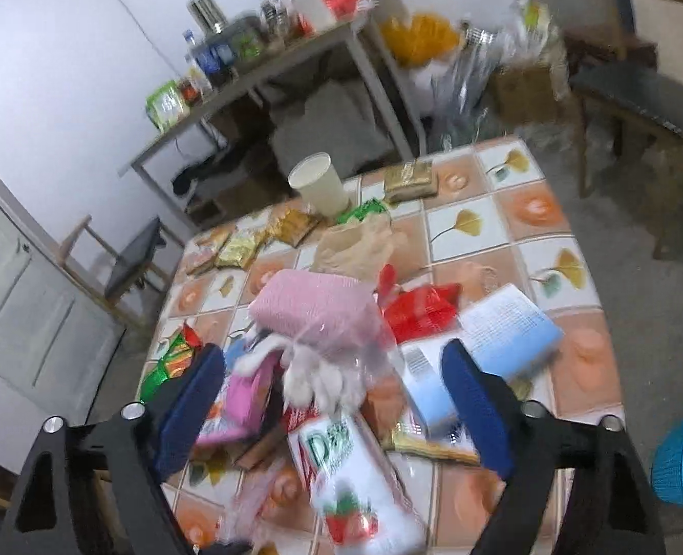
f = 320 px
what is distance between point (128,119) and the paper cup near (318,183)
Write 'N/A' for anything that's not in the picture.
Answer:
2.072 m
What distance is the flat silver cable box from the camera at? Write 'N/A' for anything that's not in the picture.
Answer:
N/A
Check: point (254,381) nearer than 0.5 m to camera? Reply YES or NO.
Answer:
YES
